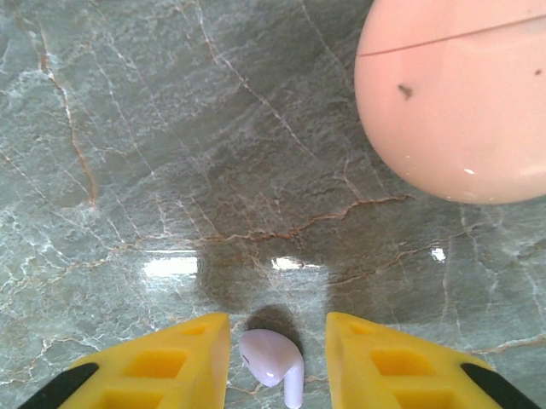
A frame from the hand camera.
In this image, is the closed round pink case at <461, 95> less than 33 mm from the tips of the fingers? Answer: no
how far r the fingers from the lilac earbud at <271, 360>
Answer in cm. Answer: 1.1
